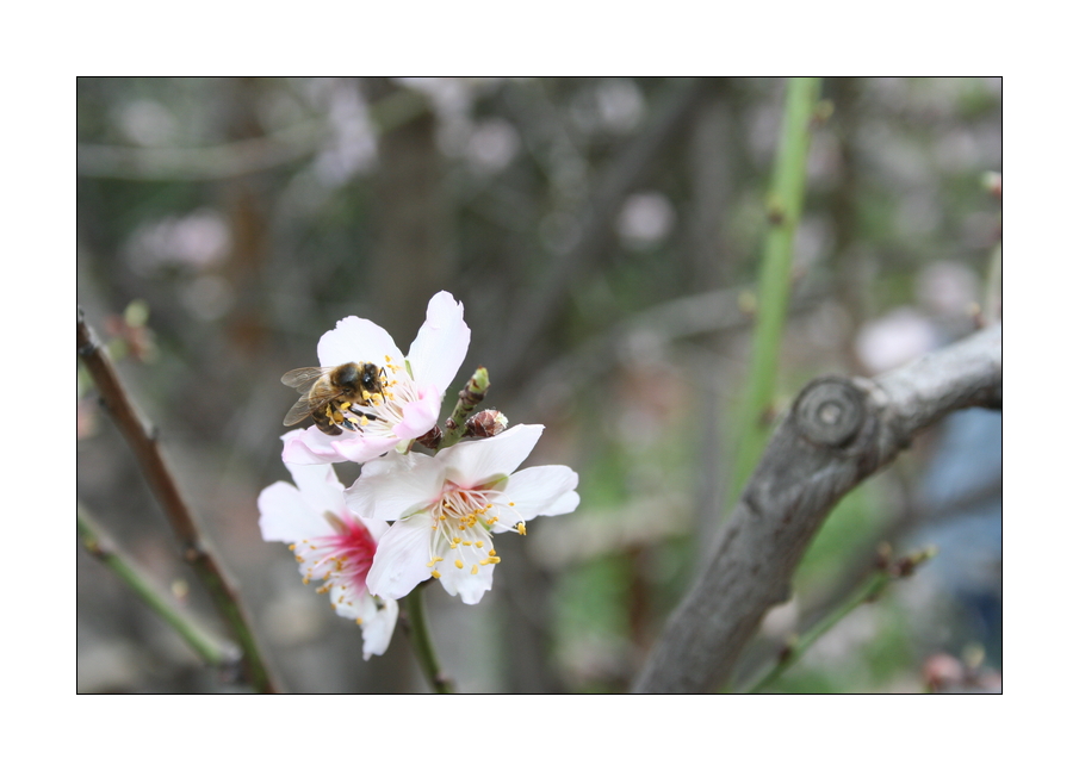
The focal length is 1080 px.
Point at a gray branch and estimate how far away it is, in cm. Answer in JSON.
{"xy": [806, 496], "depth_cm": 20.8}
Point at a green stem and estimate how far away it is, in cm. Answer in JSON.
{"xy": [774, 278], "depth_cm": 27.7}
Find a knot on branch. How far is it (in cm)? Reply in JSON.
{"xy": [830, 411], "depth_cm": 20.2}
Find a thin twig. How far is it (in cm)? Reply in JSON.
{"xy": [171, 502], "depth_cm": 22.7}
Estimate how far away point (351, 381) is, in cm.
19.8
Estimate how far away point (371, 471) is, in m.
0.176
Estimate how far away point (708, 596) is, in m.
0.221
